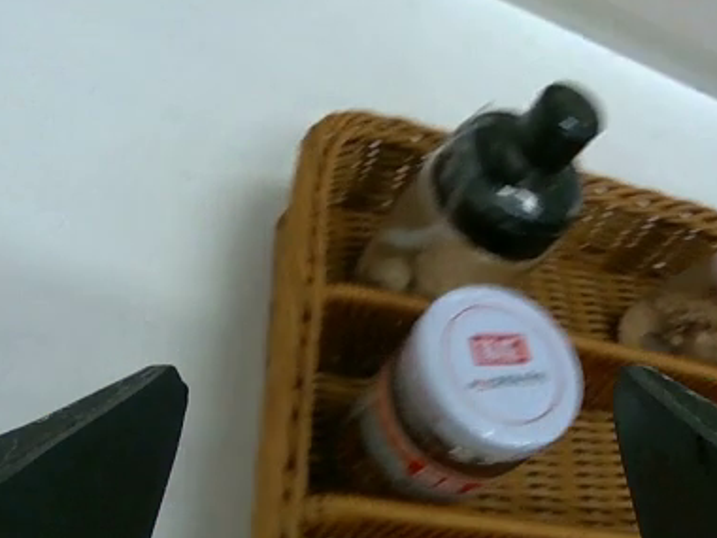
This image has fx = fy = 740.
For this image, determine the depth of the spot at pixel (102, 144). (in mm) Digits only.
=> 369
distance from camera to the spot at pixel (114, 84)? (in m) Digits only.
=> 0.392
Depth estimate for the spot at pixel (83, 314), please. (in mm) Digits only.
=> 319
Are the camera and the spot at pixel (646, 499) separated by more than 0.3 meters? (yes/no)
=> No.
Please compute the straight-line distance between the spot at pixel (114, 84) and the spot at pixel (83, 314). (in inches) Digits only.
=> 5.4
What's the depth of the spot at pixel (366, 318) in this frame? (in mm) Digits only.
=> 299
